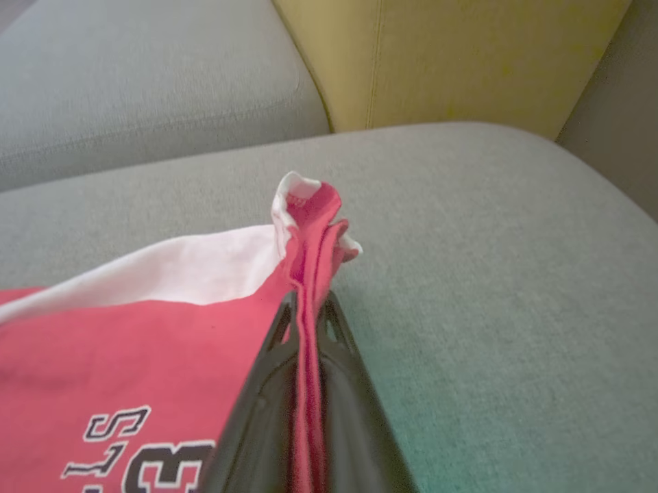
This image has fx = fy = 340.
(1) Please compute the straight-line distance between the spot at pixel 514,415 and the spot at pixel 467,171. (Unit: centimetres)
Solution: 17.2 cm.
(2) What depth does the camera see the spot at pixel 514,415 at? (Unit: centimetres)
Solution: 13.8 cm.
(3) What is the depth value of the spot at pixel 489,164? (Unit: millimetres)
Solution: 264 mm.
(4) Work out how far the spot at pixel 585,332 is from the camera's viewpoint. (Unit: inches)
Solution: 6.5 in.
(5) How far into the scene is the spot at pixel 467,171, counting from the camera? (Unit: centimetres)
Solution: 25.6 cm.
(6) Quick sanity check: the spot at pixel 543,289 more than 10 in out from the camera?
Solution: No.
